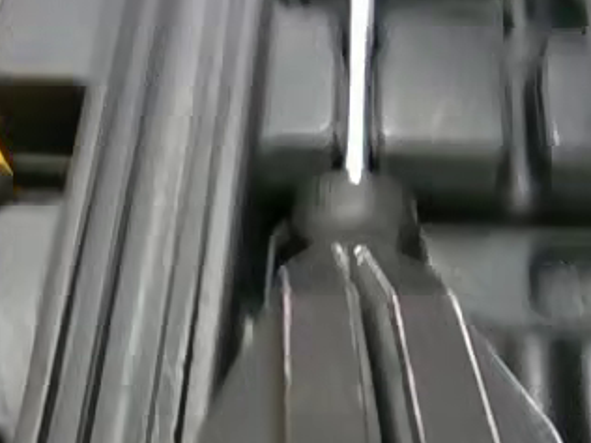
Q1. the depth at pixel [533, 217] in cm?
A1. Estimated at 11.9 cm.

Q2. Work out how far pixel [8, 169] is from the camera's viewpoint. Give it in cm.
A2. Close to 11.6 cm.

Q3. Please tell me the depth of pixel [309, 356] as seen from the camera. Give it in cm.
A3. I'd say 6.6 cm.

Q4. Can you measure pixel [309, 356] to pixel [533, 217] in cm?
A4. That's roughly 6.6 cm.

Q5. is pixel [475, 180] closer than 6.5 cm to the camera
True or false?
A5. False.

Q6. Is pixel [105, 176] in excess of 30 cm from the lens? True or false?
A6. False.

